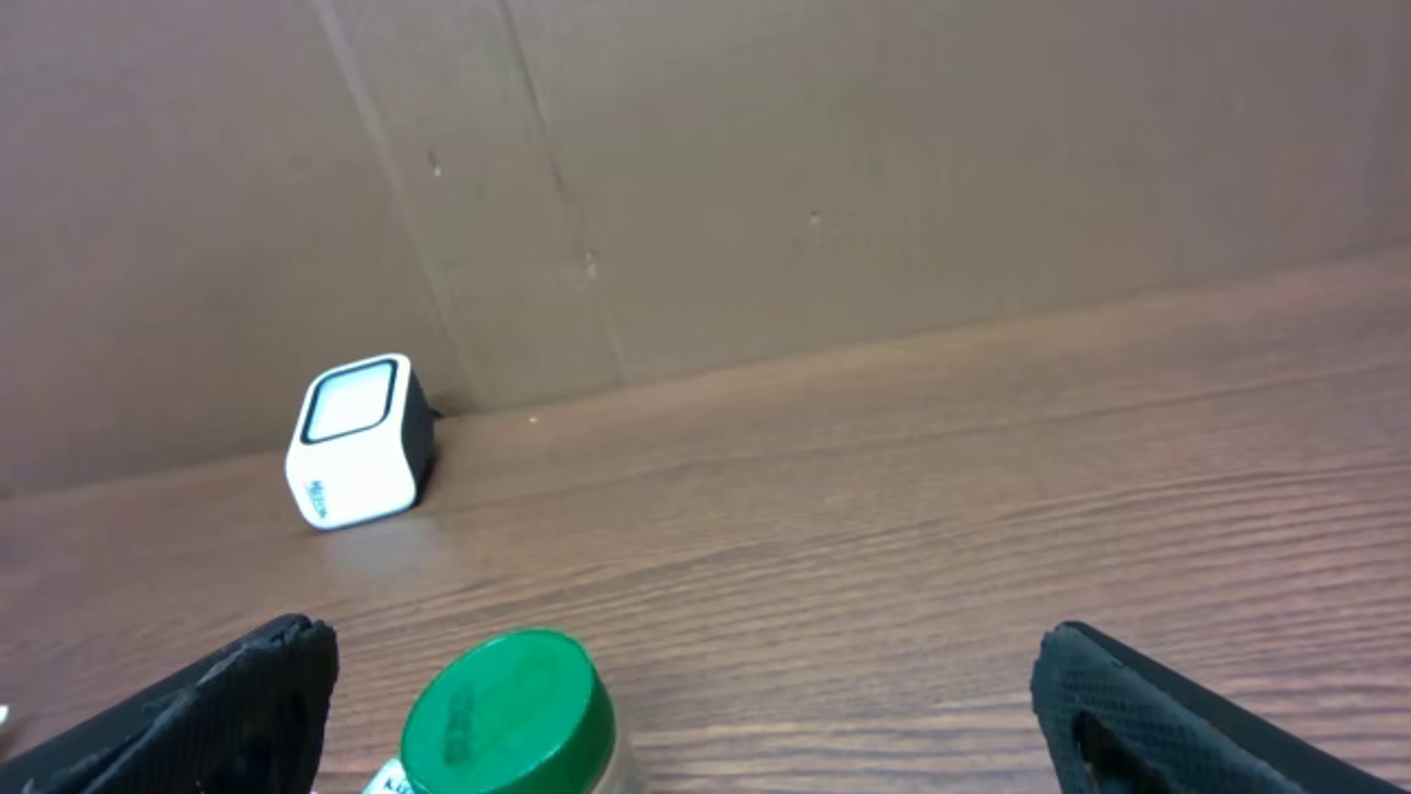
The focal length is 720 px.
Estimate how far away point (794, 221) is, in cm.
58.0
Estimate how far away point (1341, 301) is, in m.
0.493
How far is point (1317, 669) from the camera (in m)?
0.264
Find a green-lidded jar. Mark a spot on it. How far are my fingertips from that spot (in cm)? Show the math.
Where the fingertips would meet: at (698, 656), depth ≈ 9.5 cm
Green-lidded jar: at (512, 731), depth ≈ 22.3 cm
Ahead = object depth − fingertip depth = 22.3 − 9.5 = 12.8 cm
Right of the fingertips ≈ -5.8 cm
Down from the fingertips ≈ 7.1 cm
Total distance = √(ahead² + right² + down²) = √(12.8² + (-5.8)² + 7.1²) = 15.7 cm
